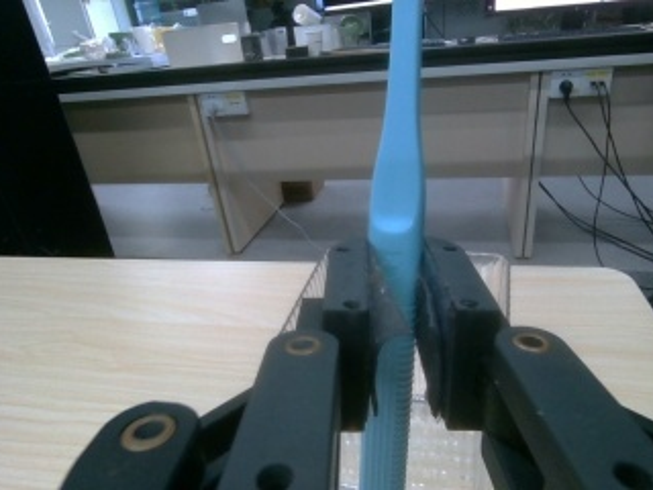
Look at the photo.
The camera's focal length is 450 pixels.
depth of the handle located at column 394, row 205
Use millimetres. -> Roughly 93 millimetres
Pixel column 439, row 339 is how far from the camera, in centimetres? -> Roughly 7.8 centimetres
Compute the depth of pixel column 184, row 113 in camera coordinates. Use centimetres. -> Roughly 169.0 centimetres
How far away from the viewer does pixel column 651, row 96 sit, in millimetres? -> Roughly 1249 millimetres
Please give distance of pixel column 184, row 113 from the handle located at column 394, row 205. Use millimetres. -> Roughly 1755 millimetres
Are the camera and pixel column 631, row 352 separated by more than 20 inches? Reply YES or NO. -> NO
